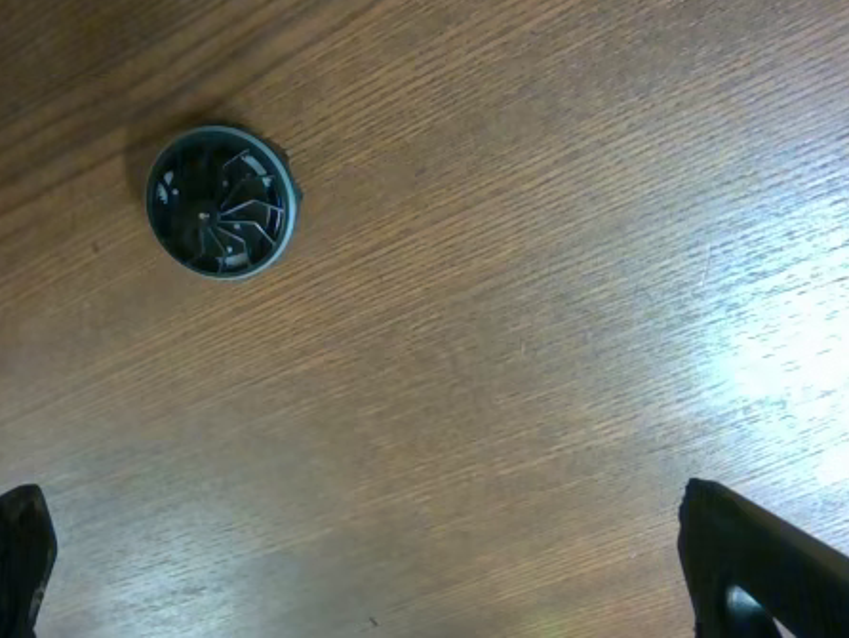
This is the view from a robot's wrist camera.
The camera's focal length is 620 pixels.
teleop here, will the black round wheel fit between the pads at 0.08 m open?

yep

